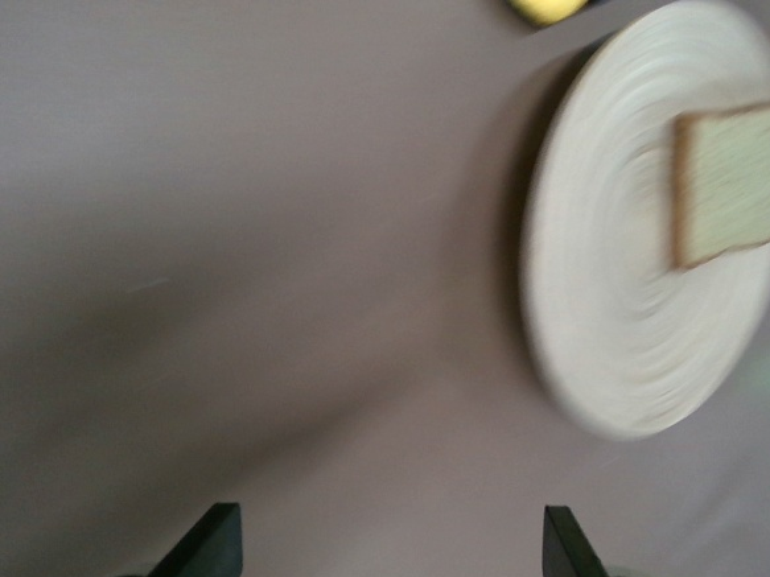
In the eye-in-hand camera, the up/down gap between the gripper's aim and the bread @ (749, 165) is 16.1 cm up.
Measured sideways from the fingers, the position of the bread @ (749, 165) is 25.4 cm right.
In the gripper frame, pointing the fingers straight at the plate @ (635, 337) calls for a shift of 16.7 cm right and 3.2 cm up.
